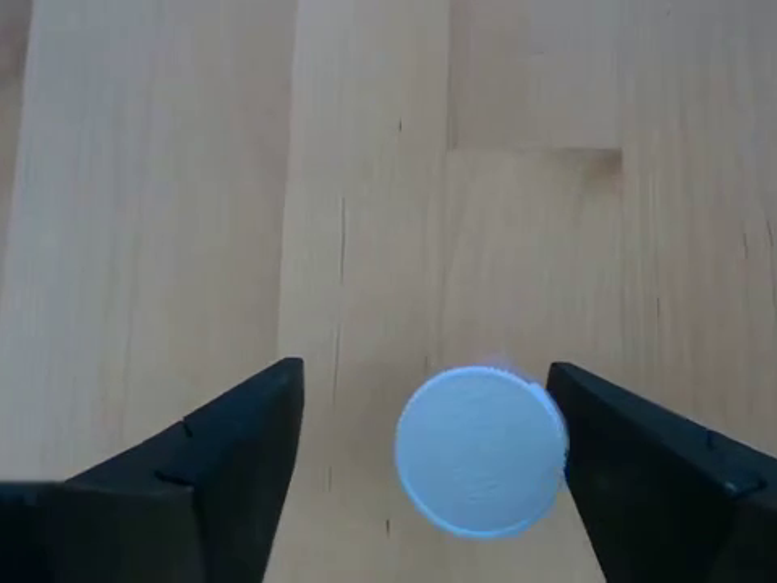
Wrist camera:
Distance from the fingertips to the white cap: 3 cm.
